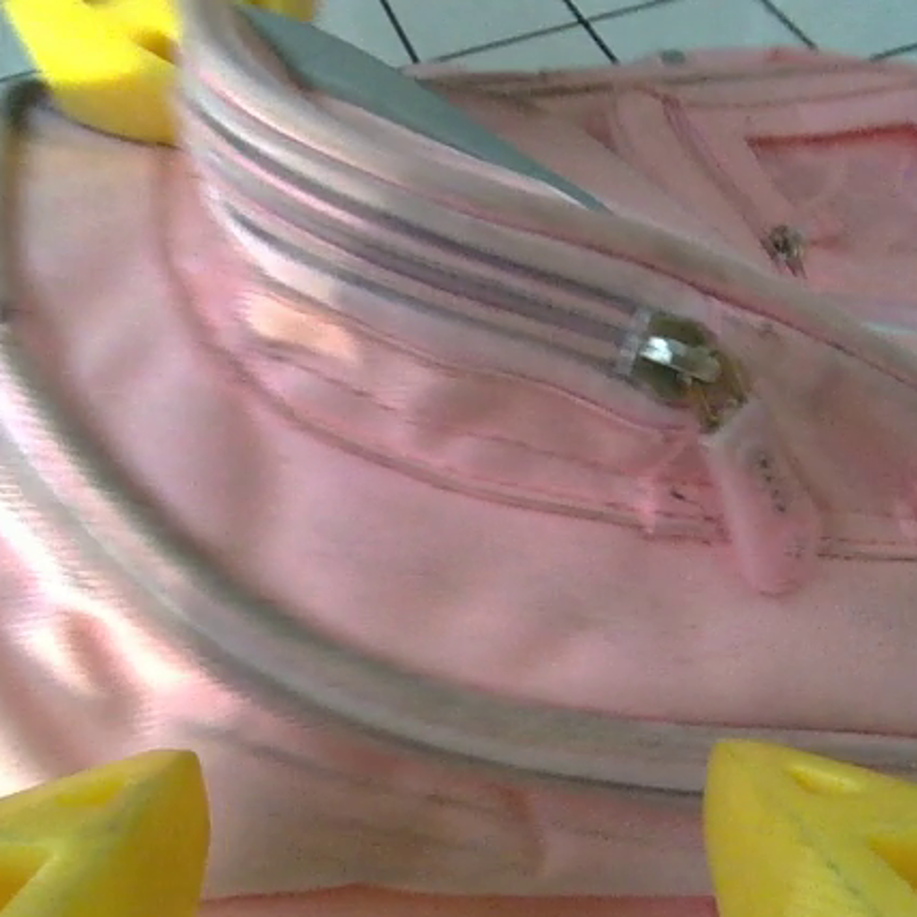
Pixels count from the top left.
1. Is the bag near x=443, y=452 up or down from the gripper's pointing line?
Shift up.
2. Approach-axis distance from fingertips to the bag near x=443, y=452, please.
About 3.2 centimeters, forward only.
